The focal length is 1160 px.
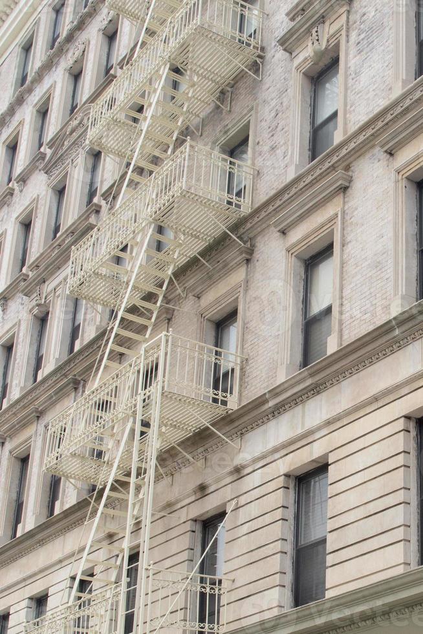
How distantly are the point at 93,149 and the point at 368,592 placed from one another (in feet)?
68.7

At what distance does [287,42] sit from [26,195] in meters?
16.3

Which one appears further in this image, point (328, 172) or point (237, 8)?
point (237, 8)

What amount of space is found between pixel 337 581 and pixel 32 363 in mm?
17616

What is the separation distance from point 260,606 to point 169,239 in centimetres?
810

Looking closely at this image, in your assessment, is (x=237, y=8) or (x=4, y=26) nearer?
(x=237, y=8)

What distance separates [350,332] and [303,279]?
2.49 meters

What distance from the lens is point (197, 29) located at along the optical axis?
23.6m

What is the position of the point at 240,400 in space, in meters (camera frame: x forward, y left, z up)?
(20.73, -0.53, -1.50)

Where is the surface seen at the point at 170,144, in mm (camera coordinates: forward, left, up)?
(25359, 901, 3782)

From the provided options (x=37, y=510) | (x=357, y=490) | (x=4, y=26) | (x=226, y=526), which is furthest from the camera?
(x=4, y=26)

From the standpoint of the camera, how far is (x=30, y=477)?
29.8 metres

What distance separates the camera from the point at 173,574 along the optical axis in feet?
68.2

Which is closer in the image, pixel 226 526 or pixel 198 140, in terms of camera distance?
pixel 226 526

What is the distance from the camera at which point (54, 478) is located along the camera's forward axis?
1156 inches

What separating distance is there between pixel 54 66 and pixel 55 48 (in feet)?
2.16

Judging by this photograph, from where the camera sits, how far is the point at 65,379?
29.5 meters

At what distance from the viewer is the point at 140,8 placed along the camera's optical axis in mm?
29297

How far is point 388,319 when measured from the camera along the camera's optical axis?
56.0ft

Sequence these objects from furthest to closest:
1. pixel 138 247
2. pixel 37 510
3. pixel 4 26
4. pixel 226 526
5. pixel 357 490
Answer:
1. pixel 4 26
2. pixel 37 510
3. pixel 138 247
4. pixel 226 526
5. pixel 357 490

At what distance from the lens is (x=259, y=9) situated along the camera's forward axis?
24.6 meters

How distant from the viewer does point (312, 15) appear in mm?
22141

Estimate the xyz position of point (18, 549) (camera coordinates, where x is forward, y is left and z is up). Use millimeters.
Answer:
(29016, 4847, -5838)
